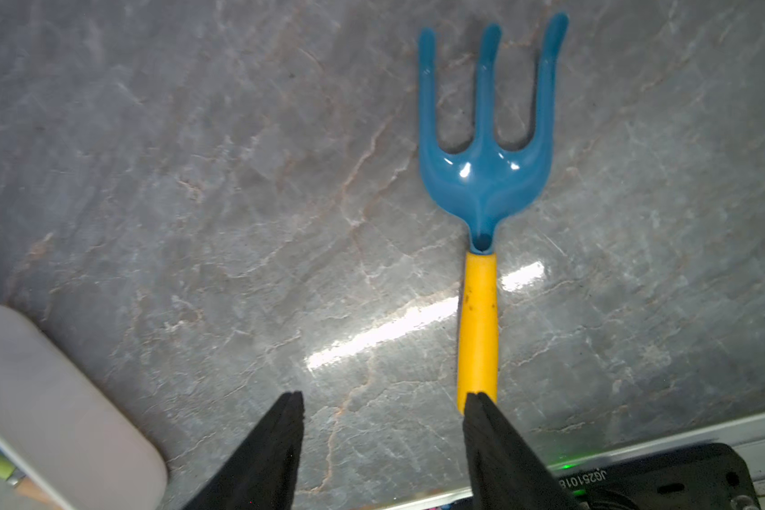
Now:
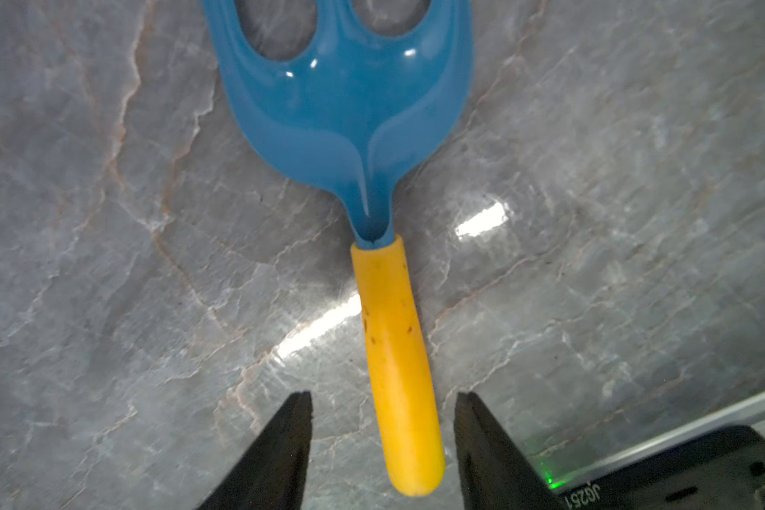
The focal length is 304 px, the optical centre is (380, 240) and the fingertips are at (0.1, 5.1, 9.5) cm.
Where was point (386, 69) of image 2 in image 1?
[504, 166]
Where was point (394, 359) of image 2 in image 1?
[482, 320]
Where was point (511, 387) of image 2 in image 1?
[547, 369]
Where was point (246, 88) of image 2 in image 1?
[430, 161]
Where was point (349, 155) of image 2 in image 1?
[475, 204]
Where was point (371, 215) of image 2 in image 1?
[481, 237]
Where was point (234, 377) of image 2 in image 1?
[368, 324]
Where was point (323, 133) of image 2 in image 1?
[464, 190]
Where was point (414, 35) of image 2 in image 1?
[522, 153]
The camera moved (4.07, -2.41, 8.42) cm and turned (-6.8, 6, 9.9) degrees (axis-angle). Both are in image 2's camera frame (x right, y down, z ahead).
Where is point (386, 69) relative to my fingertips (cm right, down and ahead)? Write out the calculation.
Same point in image 1: (504, 166)
Lens distortion: small
With the camera's turn undone = (504, 166) rotated by (6.8, -6, -9.9) degrees = (455, 112)
Shift in x = 455 - 386 = 69 px
Pixels from centre = 455 - 380 = 75 px
Depth = (focal length * move right - pixels from centre * move ahead) / shift = (304 * 4.07 - 75 * 8.42) / 69 = (1237.28 - 631.5) / 69 = 605.78 / 69 = 8.8 cm
Right of the camera ~ 0.2 cm
Down from the camera ~ -4.6 cm
Offset = (right, down, depth) - fingertips = (0.2, -4.6, 8.8) - (0.1, 5.1, 9.5) = (0.1, -9.7, -0.7) cm
Would the fingertips close on that exact spot? no
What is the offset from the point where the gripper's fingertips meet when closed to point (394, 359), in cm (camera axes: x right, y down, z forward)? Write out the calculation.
Same point in image 1: (482, 320)
Lens distortion: small
With the camera's turn undone = (482, 320) rotated by (6.8, -6, -9.9) degrees = (455, 266)
Shift in y = 266 - 359 = -93 px
Pixels from centre = 266 - 240 = 26 px
Depth = (focal length * move down - pixels from centre * move ahead) / shift = (304 * (-2.41) - 26 * 8.42) / (-93) = (-732.64 - 218.92) / (-93) = -951.56 / (-93) = 10.2 cm
Right of the camera ~ 0.5 cm
Down from the camera ~ 3.7 cm
Offset = (right, down, depth) - fingertips = (0.5, 3.7, 10.2) - (0.1, 5.1, 9.5) = (0.4, -1.4, 0.7) cm
Would the fingertips close on that exact spot? maybe
